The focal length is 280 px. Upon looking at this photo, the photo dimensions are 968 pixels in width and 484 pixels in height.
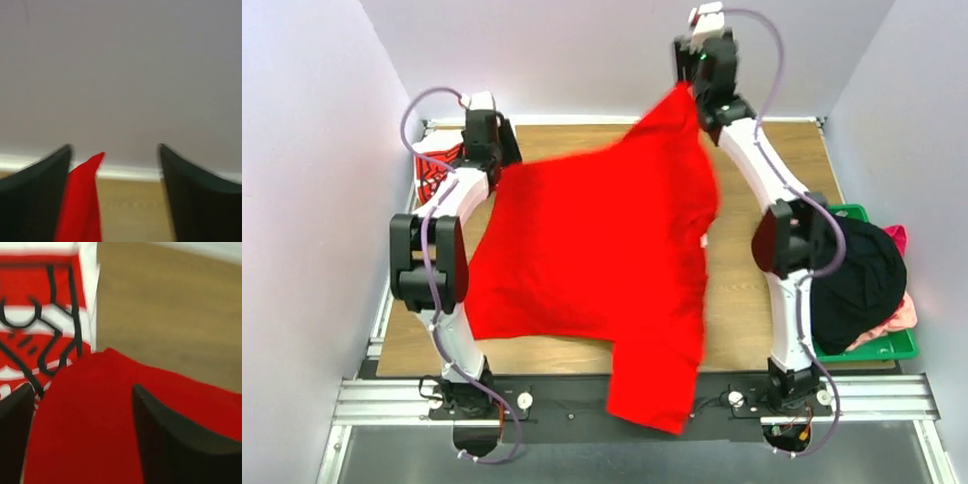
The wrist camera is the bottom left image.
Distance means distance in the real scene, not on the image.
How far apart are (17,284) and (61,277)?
46 mm

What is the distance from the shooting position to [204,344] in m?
0.33

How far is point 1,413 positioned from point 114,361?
182 mm

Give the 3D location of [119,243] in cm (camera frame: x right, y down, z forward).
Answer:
(-0.2, -14.6, 33.4)

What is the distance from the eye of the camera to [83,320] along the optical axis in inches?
10.96

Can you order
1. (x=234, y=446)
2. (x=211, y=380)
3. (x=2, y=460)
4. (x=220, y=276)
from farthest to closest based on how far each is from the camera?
1. (x=220, y=276)
2. (x=211, y=380)
3. (x=2, y=460)
4. (x=234, y=446)

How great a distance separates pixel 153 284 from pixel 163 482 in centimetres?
28.2

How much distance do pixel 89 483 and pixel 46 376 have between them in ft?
0.33

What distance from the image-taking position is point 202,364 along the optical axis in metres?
0.33

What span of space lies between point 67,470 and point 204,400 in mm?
149

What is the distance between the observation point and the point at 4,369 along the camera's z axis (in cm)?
24.4

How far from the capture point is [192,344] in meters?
0.33

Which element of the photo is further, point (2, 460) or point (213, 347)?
point (213, 347)

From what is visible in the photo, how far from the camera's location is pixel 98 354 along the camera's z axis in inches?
10.85

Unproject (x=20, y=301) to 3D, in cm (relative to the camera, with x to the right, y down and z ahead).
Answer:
(-10.1, -6.1, 26.8)

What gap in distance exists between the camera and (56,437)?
234 mm

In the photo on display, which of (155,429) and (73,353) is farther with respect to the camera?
(73,353)

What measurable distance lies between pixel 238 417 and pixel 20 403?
9.28 inches

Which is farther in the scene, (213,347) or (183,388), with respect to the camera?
(213,347)

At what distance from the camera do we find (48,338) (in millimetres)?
265

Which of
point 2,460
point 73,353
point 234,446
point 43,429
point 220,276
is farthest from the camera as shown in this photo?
point 220,276

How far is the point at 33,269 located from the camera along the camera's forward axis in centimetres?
27.5

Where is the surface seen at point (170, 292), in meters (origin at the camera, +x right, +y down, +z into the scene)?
(0.058, -0.084, 0.336)
